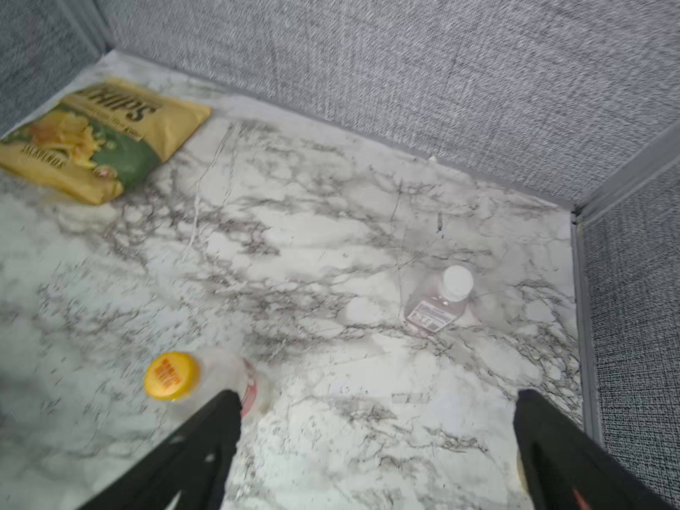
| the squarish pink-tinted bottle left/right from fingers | 7.1 centimeters to the right. |
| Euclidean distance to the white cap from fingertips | 28.0 centimeters. |
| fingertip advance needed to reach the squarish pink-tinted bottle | 24.8 centimeters. |
